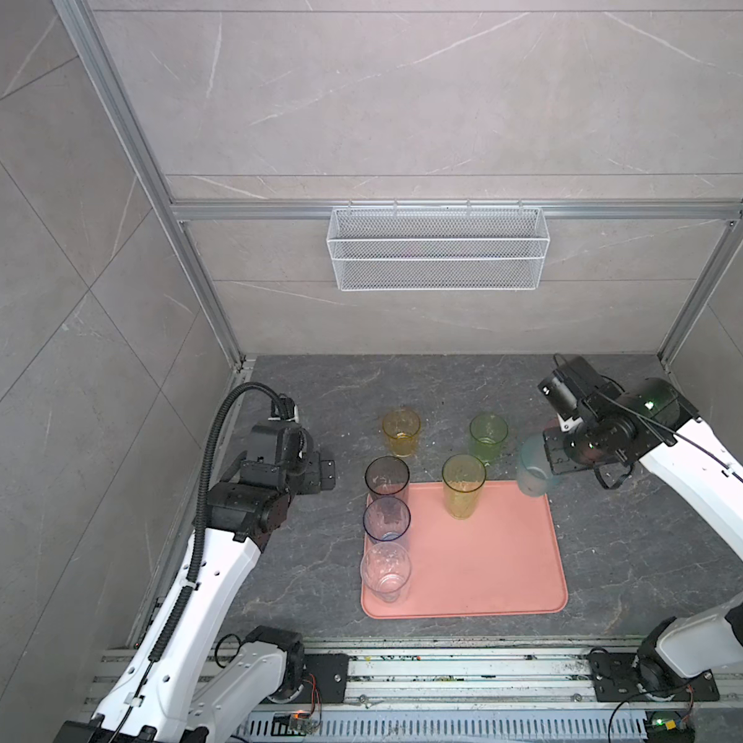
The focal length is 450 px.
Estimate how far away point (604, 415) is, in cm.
49.9
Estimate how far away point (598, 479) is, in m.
0.595
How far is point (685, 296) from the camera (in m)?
1.136
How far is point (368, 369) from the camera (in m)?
1.210
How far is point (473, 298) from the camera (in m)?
1.138
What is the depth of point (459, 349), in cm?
126.4
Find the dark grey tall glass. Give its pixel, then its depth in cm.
(391, 475), 81.2 cm
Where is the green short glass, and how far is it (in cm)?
(486, 437), 104.4 cm
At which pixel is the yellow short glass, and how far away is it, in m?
(403, 439), 0.972 m
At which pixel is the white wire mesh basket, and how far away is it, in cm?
(364, 257), 90.3 cm
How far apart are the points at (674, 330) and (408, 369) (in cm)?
71.6
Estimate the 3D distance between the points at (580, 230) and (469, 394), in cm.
45.8
